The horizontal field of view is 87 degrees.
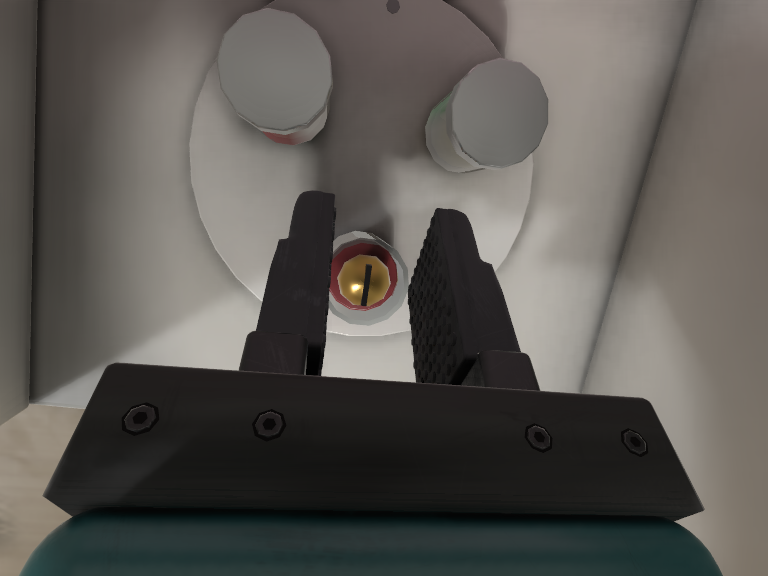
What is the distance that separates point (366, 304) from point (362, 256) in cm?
2.0

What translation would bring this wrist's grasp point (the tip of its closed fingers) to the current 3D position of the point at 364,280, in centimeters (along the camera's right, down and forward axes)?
(-0.5, 1.0, 2.5)

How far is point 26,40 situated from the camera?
6.36 inches

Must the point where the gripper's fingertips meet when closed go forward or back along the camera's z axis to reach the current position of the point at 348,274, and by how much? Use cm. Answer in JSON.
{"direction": "forward", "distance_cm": 2.7}

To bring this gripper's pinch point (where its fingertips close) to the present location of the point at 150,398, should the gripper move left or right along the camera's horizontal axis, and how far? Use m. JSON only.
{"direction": "left", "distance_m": 0.032}

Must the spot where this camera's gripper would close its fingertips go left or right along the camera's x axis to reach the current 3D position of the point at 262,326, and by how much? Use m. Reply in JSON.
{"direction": "left", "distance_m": 0.021}

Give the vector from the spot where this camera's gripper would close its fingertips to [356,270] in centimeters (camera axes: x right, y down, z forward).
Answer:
(-0.8, 0.6, 2.6)

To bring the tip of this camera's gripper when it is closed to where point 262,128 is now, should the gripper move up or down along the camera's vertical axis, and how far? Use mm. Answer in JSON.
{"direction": "up", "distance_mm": 41}

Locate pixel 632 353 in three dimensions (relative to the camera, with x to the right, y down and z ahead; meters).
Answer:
(0.126, 0.033, 0.205)

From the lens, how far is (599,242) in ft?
0.724

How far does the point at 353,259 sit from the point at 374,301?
19 mm

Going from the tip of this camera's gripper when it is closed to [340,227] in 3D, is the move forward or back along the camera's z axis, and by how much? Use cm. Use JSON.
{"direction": "forward", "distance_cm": 6.1}

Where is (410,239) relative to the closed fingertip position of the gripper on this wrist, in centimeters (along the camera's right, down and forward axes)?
(1.6, -1.1, 6.7)

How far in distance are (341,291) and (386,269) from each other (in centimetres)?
2.0

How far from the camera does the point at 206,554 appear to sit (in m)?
0.048

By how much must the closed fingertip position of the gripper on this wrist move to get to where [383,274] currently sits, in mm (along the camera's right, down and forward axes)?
(2, 8, 29)

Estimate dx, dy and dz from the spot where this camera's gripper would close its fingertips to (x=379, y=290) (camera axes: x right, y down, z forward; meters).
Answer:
(0.001, 0.014, 0.028)

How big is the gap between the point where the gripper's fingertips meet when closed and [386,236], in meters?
0.066

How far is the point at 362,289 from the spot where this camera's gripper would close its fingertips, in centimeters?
3.0

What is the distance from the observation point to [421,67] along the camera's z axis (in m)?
0.182
